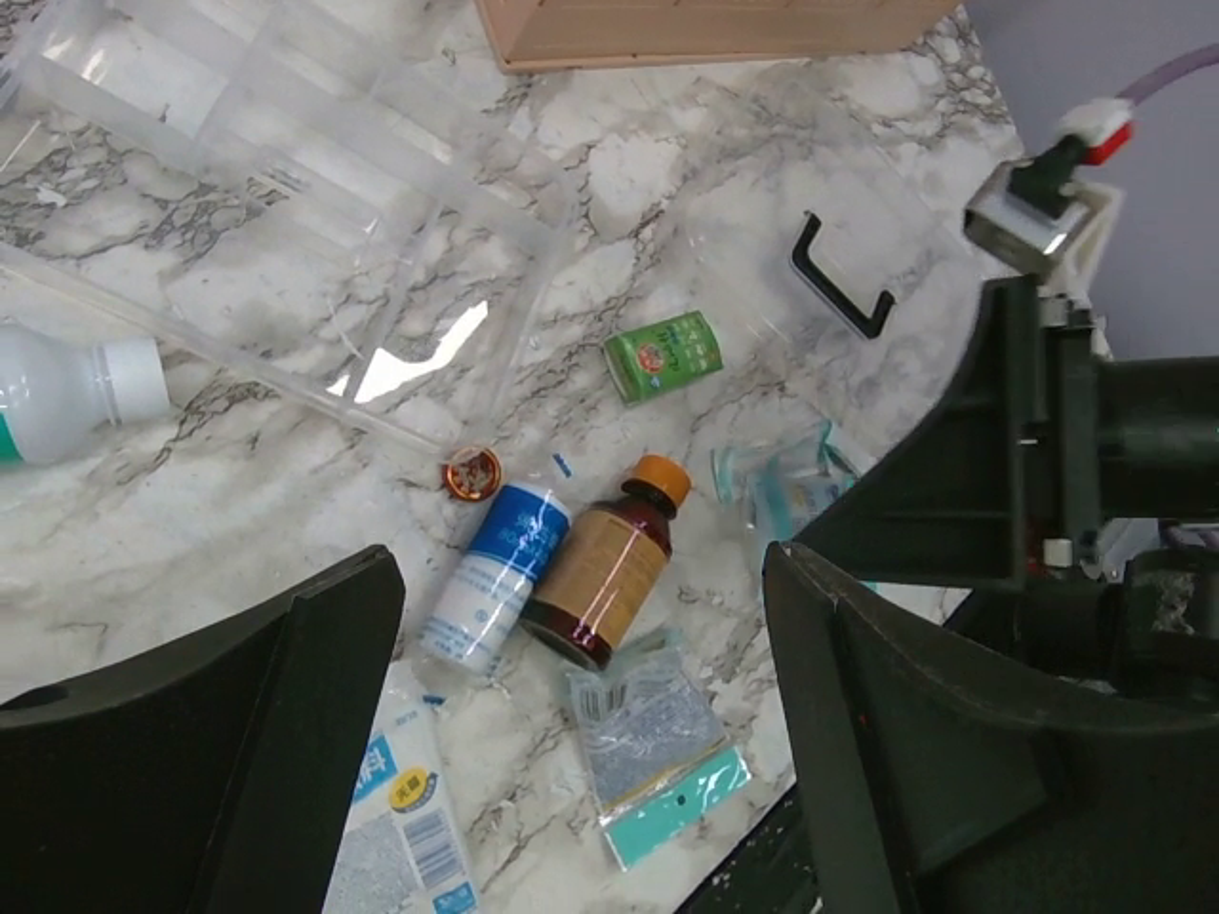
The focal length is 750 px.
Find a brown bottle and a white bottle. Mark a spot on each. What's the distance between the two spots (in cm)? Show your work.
Brown bottle: pixel (616, 551), depth ≈ 32.1 cm
White bottle: pixel (61, 391), depth ≈ 23.3 cm
Offset in the image plane ≈ 18.5 cm
Depth offset = 32.1 − 23.3 = 8.8 cm
Straight-line distance = √(offset in the image plane² + depth offset²) = √(18.5² + 8.8²) = 20.5 cm
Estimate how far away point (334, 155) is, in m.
0.33
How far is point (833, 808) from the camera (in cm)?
10.6
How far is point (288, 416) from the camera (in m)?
0.30
